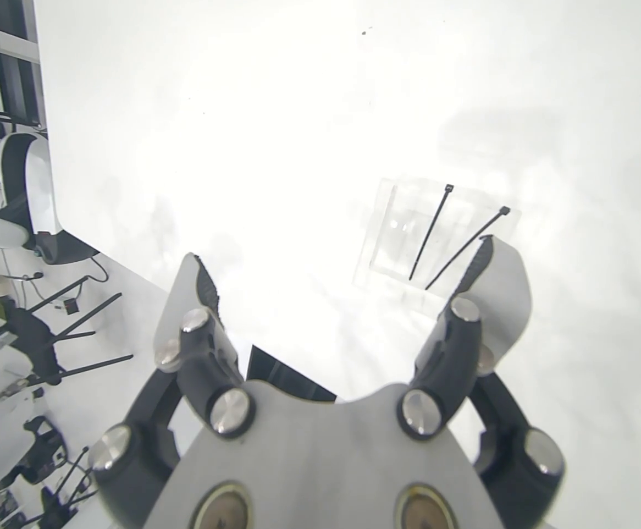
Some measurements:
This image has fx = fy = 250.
Give the 3D distance separating pixel (217,336) and pixel (186,115). Roughly is fine. 317 mm
Give the 3D distance separating pixel (584,158) and pixel (446,92). Roughly is fine. 104 mm
Give the 3D distance separating pixel (386,187) and pixel (68,58). Roughly is fine. 494 mm
Pixel (68,58) and pixel (186,115): which one is nearer to the camera? Pixel (186,115)
distance camera pixel (217,336)
Roughly is fine. 87 mm
Is pixel (386,187) out past 90 mm from the camera? Yes
What depth would a depth sensor at the camera report for pixel (584,158)? Roughly is fine. 135 mm
Estimate the camera's range to pixel (446,92). Roughly is fine. 162 mm
